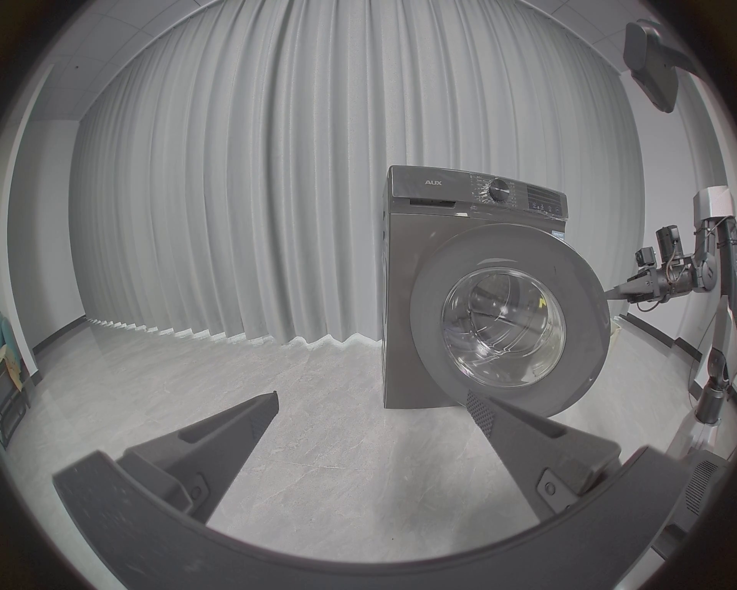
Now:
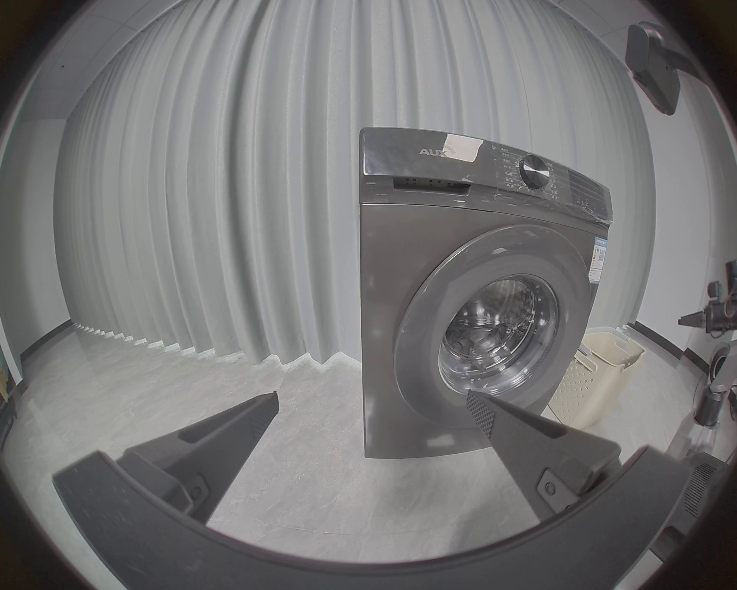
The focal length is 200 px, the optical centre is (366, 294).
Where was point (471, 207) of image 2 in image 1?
[456, 215]
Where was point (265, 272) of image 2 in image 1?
[297, 264]
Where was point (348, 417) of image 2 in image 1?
[368, 381]
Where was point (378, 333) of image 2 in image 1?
[399, 295]
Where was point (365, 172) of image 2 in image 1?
[393, 195]
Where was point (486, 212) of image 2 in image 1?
[466, 217]
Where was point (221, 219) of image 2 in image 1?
[260, 219]
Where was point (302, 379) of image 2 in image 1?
[326, 355]
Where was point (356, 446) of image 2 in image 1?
[376, 401]
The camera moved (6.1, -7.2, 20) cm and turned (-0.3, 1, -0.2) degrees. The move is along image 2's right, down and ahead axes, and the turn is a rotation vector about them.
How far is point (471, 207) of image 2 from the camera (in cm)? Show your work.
Same point in image 1: (456, 215)
Lens distortion: too large to triangulate
Estimated depth ~ 27.9 cm
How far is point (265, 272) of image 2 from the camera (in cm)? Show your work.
Same point in image 1: (297, 264)
Lens distortion: too large to triangulate
Estimated depth ~ 82.4 cm
